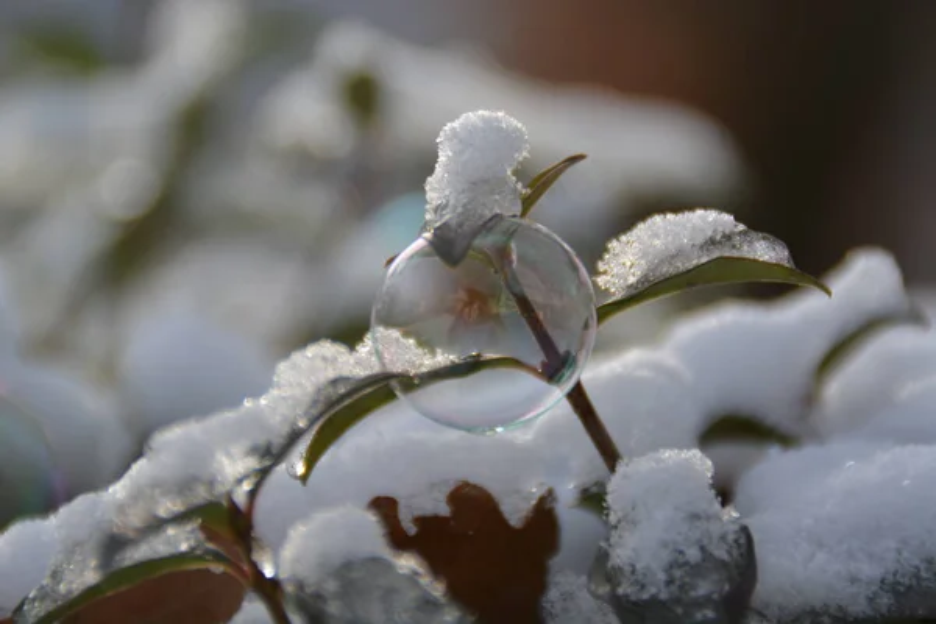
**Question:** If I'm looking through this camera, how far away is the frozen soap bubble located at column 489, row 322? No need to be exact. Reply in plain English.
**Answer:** From the lens, the frozen soap bubble located at column 489, row 322 is about 30 centimetres away.

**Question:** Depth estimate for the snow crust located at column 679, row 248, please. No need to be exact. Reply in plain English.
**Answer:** Looking through the camera, the snow crust located at column 679, row 248 is about 30 centimetres away.

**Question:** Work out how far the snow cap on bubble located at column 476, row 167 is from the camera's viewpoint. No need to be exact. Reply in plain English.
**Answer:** From the look of it, the snow cap on bubble located at column 476, row 167 is 29 centimetres from the camera.

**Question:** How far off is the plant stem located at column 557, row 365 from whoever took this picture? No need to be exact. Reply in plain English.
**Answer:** The depth at the plant stem located at column 557, row 365 is 29 centimetres.

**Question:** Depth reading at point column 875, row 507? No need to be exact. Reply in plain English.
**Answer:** The range from the camera to point column 875, row 507 is 29 centimetres.

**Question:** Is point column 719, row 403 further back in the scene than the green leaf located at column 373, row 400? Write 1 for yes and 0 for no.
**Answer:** 1

